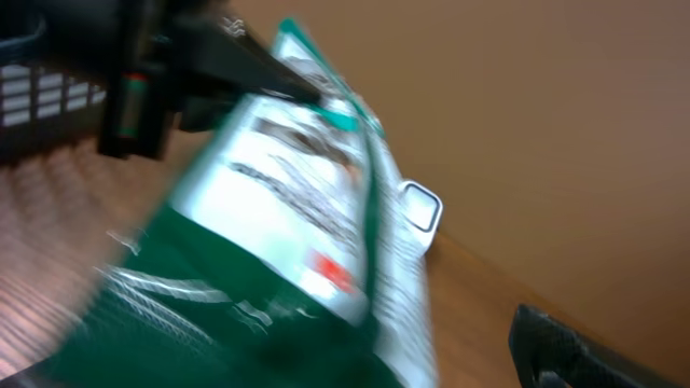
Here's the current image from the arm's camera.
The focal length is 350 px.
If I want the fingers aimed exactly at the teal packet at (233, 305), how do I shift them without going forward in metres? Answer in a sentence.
Translate 0.027 m to the left and 0.008 m up.
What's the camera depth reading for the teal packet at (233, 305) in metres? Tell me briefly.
About 0.089 m from the camera.
